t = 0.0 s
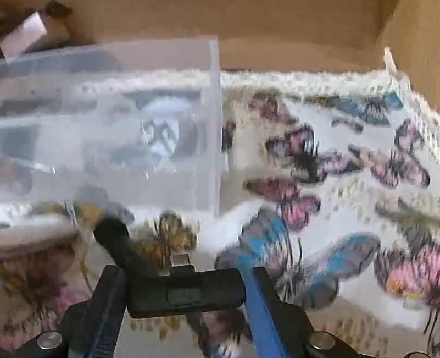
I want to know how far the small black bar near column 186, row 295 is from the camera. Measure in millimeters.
114
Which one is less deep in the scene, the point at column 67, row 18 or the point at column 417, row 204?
point at column 417, row 204
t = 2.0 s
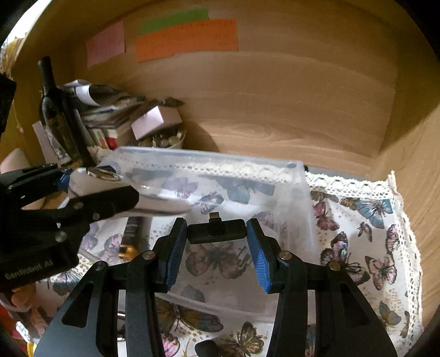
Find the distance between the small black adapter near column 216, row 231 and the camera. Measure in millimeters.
117
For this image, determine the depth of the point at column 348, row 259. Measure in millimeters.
145
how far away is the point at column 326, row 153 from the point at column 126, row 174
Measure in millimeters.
387
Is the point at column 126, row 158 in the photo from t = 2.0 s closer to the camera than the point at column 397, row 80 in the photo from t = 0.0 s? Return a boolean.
True
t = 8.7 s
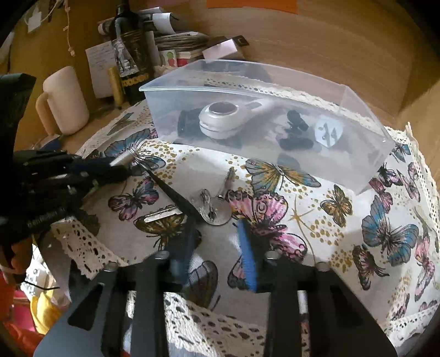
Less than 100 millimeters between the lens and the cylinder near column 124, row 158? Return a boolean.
False
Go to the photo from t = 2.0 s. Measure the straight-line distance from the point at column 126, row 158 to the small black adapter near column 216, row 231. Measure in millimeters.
193
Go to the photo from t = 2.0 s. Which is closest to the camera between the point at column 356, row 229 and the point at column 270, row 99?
point at column 356, row 229
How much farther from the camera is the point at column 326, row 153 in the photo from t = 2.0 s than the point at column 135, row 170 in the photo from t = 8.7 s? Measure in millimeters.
113
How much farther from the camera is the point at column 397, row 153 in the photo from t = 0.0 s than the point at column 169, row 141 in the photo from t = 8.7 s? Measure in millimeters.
85
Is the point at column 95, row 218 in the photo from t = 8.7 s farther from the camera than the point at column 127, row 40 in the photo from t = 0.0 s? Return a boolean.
False
